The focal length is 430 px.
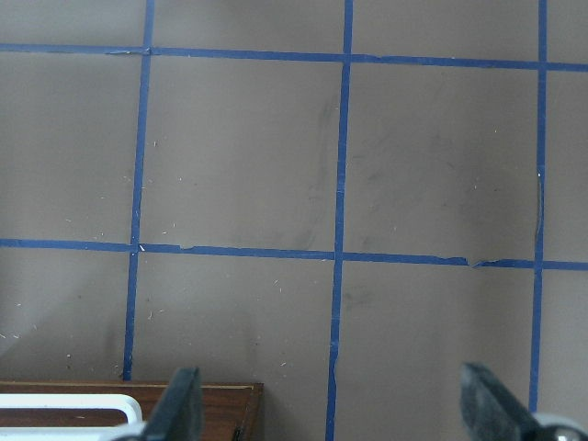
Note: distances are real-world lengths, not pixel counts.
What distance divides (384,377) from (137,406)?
0.276 metres

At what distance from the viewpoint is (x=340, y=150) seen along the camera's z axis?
0.511 metres

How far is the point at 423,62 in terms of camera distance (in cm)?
51.3

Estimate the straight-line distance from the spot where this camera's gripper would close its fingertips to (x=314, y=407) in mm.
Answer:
380

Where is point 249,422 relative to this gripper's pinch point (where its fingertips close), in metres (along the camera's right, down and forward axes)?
(-0.059, 0.147, 0.275)

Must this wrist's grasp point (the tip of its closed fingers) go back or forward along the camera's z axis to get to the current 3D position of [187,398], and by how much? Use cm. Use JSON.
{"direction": "back", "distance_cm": 3.1}

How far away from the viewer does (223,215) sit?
1.675 ft

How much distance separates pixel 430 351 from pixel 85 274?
1.378 feet

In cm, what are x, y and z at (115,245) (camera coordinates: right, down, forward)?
(-21.5, 2.8, 51.0)

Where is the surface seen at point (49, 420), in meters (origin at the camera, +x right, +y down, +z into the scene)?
(-0.243, 0.196, 0.418)

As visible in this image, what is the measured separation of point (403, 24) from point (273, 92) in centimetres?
17.8

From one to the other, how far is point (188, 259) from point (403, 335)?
0.271 m

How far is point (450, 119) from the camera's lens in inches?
20.13

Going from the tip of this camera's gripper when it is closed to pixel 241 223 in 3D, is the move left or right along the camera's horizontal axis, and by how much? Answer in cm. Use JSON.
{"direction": "left", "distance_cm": 7.7}

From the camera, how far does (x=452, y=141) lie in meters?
0.511

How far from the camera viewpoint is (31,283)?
0.509m

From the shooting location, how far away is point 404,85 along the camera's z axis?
512 millimetres

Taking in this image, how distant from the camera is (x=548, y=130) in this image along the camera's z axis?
51.0cm

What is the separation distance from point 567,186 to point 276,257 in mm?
358

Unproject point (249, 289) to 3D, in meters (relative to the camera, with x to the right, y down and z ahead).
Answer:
(-0.054, 0.081, 0.508)

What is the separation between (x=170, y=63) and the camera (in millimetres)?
515

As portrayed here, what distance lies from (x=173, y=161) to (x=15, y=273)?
0.232 m
